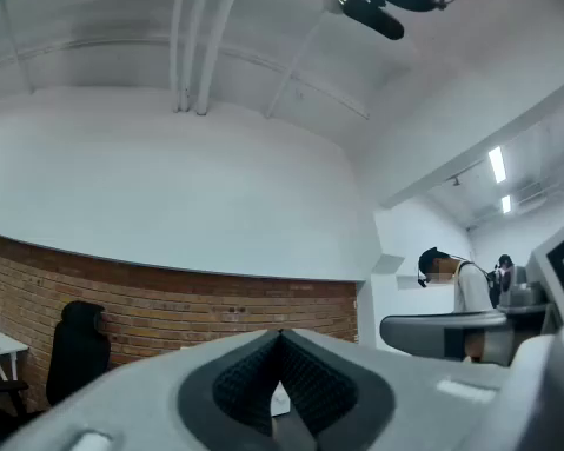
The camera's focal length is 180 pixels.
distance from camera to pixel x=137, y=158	1.1 meters
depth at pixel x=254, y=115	1.7 meters
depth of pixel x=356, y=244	1.6 meters
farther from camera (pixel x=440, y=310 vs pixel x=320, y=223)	pixel x=440, y=310
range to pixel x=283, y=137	1.8 meters
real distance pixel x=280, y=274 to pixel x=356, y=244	0.9 meters
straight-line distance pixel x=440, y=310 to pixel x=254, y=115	3.5 meters
